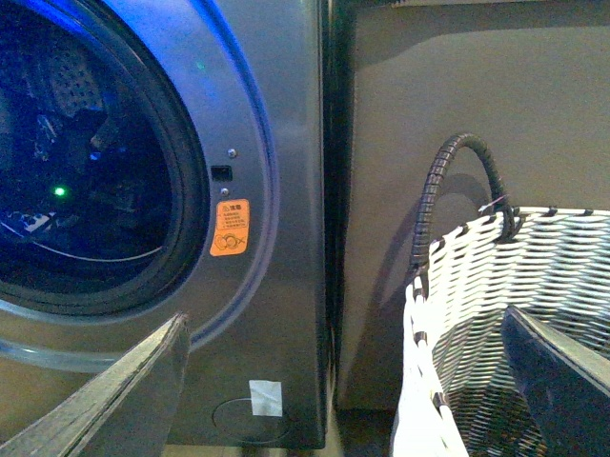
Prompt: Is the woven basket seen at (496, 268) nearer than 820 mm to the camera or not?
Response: Yep.

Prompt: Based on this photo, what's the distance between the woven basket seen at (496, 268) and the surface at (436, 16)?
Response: About 223 mm.

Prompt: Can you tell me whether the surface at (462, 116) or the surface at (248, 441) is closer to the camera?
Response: The surface at (462, 116).

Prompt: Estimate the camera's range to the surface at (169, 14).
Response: About 267 mm.

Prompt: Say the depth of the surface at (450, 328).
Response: About 369 mm.

